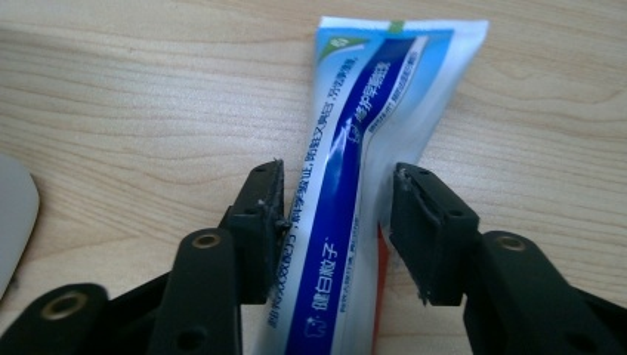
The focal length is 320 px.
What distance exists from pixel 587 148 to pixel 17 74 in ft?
0.75

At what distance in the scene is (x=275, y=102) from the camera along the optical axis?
0.418 feet

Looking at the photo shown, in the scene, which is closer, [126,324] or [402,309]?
[126,324]

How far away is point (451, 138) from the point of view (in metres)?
0.13

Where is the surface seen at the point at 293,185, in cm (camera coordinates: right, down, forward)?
(-0.7, 0.3, 12.0)

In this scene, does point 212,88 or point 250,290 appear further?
point 212,88

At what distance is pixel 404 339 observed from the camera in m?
0.11

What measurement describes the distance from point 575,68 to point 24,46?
0.749 feet

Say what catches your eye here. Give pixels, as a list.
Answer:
- toothpaste tube (363, 169)

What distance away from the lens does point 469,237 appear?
0.07m

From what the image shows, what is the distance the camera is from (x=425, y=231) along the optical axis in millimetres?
77

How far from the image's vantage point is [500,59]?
134 mm

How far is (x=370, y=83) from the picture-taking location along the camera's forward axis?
0.319 feet

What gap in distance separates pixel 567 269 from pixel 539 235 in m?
0.01

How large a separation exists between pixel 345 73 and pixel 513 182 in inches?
3.10

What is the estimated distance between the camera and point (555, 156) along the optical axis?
4.93 inches

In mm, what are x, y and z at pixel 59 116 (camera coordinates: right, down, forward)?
(-98, -24, 124)

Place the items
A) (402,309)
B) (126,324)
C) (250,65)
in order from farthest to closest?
(250,65)
(402,309)
(126,324)
